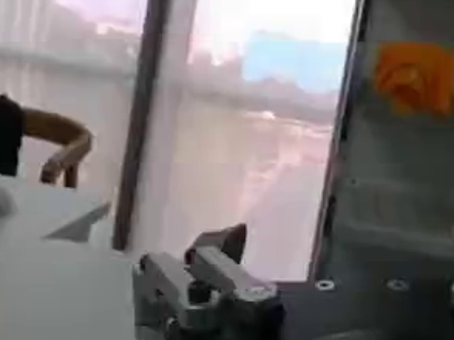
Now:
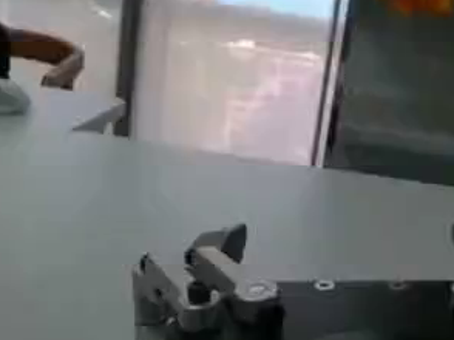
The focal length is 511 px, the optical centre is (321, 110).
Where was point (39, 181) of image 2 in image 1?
out of view
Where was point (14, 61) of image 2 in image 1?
[26, 140]
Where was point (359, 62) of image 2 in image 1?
[361, 153]
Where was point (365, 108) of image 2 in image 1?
[366, 203]
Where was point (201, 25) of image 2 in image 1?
[210, 110]
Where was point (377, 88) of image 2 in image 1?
[381, 181]
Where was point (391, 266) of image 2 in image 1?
out of view
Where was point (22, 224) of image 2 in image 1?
out of view
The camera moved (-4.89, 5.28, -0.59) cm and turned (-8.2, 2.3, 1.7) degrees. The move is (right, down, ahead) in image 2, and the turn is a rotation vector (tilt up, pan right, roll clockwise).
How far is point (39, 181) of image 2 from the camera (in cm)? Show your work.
Match in image 1: out of view, so can't triangulate
Depth by eye ≈ 47.6 cm
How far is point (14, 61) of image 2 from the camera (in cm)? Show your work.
Match in image 1: (26, 140)
Lens distortion: small
Without the rotation = (26, 140) rotated by (8.2, -2.3, -1.7) degrees = (-2, 76)
Shift in x = -2 − 14 = -16 px
Pixels from centre = -2 − 321 = -323 px
Depth = (focal length × move right − pixels from centre × move ahead) / shift = (511 × (-4.89) − (-323) × (-0.59)) / (-16) = (-2498.79 − 190.57) / (-16) = -2689.36 / (-16) = 168.1 cm
